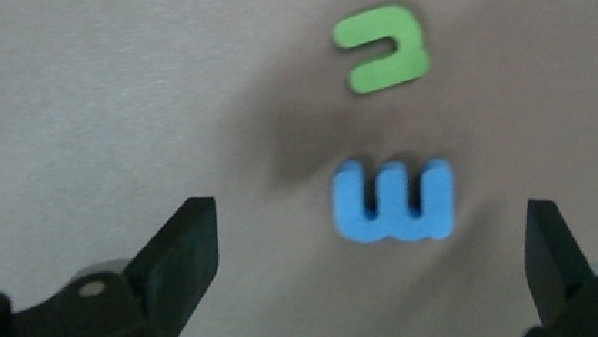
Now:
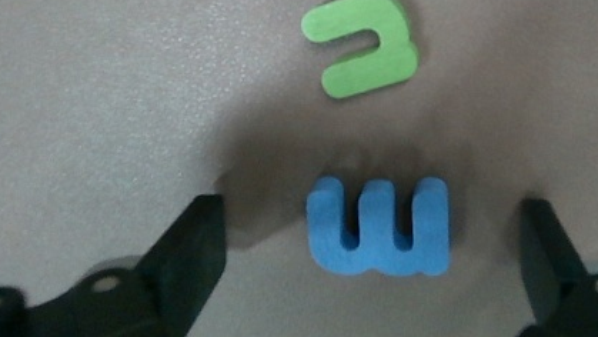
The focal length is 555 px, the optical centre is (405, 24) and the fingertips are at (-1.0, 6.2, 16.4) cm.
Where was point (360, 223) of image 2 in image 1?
[377, 198]
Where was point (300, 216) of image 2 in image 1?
[325, 193]
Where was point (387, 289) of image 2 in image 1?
[397, 254]
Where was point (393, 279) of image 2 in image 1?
[405, 243]
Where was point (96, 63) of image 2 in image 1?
[145, 66]
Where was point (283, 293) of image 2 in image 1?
[307, 261]
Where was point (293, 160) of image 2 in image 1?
[319, 145]
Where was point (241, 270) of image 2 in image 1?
[271, 241]
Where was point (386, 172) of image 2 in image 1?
[399, 153]
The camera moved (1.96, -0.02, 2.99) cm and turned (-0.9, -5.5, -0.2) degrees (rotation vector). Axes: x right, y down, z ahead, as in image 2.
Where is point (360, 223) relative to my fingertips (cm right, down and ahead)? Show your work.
In image 1: (377, 198)
Lens distortion: small
With the camera's turn undone = (377, 198) rotated by (0.9, 5.5, 0.2) degrees = (430, 188)
Disparity in x = 430 - 360 = 70 px
Pixels from centre = 430 - 405 = 25 px
Depth = (focal length × move right - pixels from centre × move ahead) / disparity = (555 × 1.96 - 25 × 2.99) / 70 = (1087.8 - 74.75) / 70 = 1013.05 / 70 = 14.5 cm
Right of the camera = (x - centre x) × depth / focal length = (360 - 405) × 14.5 / 555 = -1.2 cm
Down from the camera = (y - centre y) × depth / focal length = (223 - 24) × 14.5 / 555 = 5.2 cm
Offset = (right, down, depth) - fingertips = (-1.2, 5.2, 14.5) - (-1.0, 6.2, 16.4) = (-0.2, -1.0, -1.9) cm
Between the fingers? maybe
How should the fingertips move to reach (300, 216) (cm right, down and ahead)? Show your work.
In image 1: (325, 193)
Lens distortion: small
With the camera's turn undone = (325, 193) rotated by (0.9, 5.5, 0.2) degrees = (378, 182)
Disparity in x = 378 - 300 = 78 px
Pixels from centre = 378 - 405 = -27 px
Depth = (focal length × move right - pixels from centre × move ahead) / disparity = (555 × 1.96 - (-27) × 2.99) / 78 = (1087.8 - (-80.73)) / 78 = 1168.53 / 78 = 15.0 cm
Right of the camera = (x - centre x) × depth / focal length = (300 - 405) × 15.0 / 555 = -2.8 cm
Down from the camera = (y - centre y) × depth / focal length = (216 - 24) × 15.0 / 555 = 5.2 cm
Offset = (right, down, depth) - fingertips = (-2.8, 5.2, 15.0) - (-1.0, 6.2, 16.4) = (-1.8, -1.0, -1.4) cm
Between the fingers? maybe
